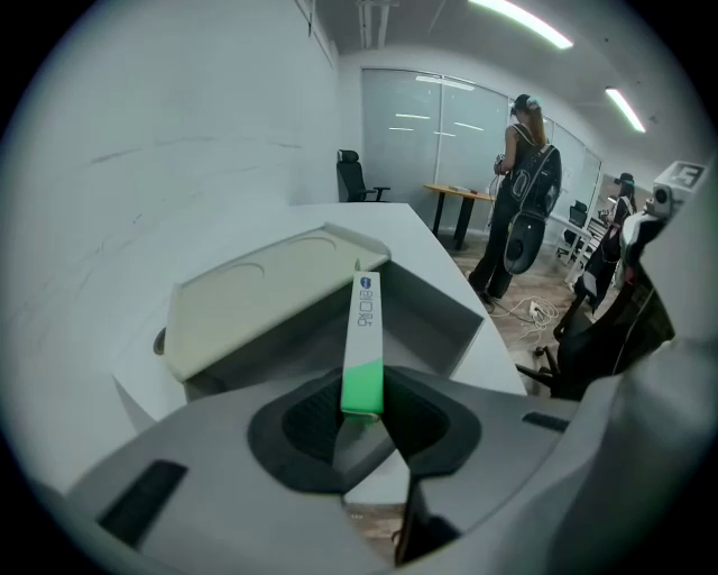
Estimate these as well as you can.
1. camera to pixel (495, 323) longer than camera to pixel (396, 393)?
Yep
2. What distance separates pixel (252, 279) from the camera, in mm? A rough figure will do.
Close to 146 mm.
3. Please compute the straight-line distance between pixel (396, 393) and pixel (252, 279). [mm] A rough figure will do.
Around 153 mm, point to point.
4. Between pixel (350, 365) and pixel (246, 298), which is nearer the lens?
I'd say pixel (350, 365).
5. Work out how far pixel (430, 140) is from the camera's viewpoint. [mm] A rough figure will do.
About 1678 mm.
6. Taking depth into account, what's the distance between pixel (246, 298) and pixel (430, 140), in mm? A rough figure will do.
Straight line: 2630 mm.
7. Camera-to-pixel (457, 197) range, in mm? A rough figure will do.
I'd say 1981 mm.
